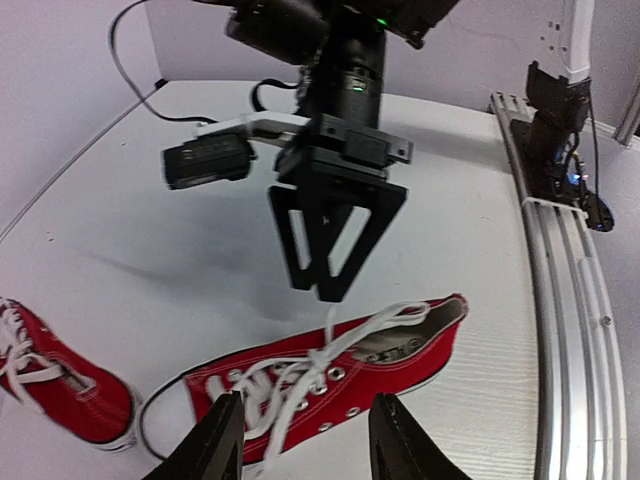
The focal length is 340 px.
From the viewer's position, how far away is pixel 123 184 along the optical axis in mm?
436

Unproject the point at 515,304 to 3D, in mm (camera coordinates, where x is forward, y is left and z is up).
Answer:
(290, -201, -70)

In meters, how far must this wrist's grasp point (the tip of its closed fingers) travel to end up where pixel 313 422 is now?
0.120

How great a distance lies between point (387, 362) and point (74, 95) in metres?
0.673

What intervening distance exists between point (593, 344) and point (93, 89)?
86.2cm

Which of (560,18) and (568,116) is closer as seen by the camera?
(560,18)

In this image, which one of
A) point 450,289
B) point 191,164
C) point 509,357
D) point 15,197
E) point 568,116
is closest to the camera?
point 191,164

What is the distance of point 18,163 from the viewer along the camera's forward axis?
1.372ft

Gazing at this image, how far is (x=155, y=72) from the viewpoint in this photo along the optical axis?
27.78 inches

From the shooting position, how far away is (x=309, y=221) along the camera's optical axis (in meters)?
0.187

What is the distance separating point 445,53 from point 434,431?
1.938ft

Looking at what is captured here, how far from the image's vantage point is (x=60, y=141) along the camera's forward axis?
0.498 metres

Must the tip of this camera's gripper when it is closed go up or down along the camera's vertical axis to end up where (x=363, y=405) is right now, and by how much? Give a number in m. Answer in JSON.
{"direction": "down", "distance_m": 0.061}

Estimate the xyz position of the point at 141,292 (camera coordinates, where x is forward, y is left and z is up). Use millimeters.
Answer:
(314, 173, -60)

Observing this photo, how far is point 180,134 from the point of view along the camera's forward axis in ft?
1.688

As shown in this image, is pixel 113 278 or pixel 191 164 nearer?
pixel 191 164

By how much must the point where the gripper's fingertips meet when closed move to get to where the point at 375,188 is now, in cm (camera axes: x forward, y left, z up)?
(9.6, -3.6, 7.7)

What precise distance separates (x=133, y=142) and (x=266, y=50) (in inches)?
16.50

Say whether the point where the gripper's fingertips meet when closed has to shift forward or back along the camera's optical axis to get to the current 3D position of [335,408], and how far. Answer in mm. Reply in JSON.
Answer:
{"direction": "forward", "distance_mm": 101}

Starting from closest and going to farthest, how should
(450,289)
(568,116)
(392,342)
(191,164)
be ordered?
1. (191,164)
2. (392,342)
3. (450,289)
4. (568,116)

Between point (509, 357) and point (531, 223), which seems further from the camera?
point (531, 223)

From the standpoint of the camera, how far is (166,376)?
256 mm

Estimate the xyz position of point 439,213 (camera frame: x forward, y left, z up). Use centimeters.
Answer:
(37.4, -14.8, 2.3)

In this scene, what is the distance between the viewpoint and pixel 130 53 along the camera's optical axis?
0.608 metres

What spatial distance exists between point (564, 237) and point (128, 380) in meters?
0.484

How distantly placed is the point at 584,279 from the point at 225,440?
0.383 meters

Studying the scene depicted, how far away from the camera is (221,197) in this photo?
15.89 inches
